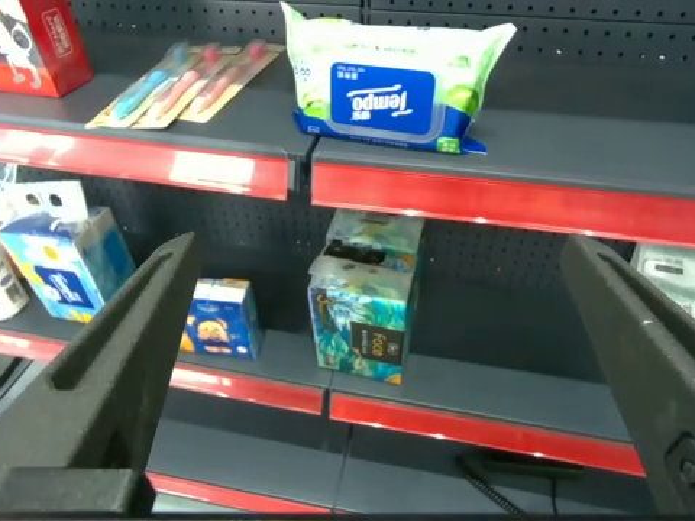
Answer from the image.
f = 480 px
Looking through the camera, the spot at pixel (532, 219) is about 41.8 cm away.
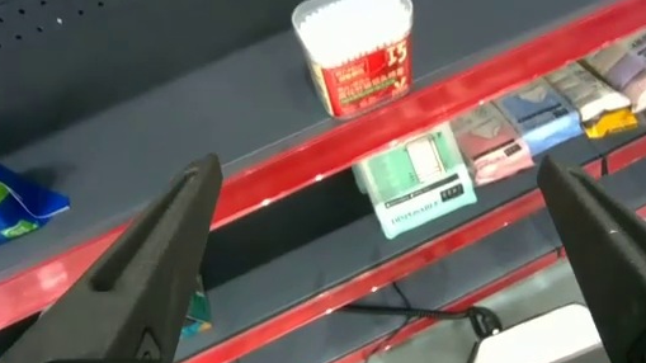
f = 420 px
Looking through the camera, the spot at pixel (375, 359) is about 108.7 cm away.
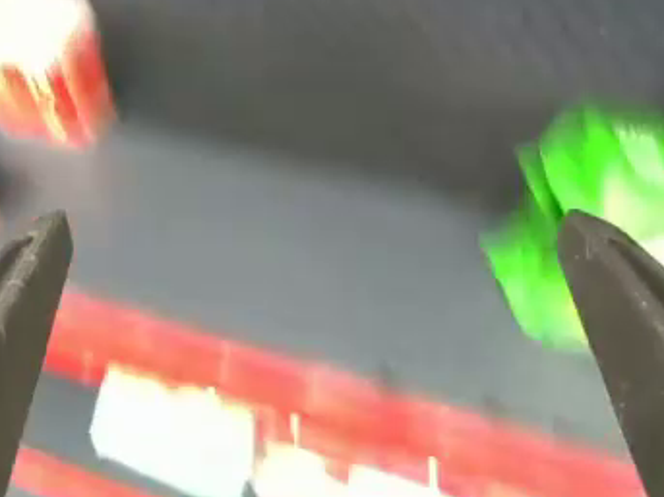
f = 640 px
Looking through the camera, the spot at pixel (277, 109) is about 46.1 cm away.
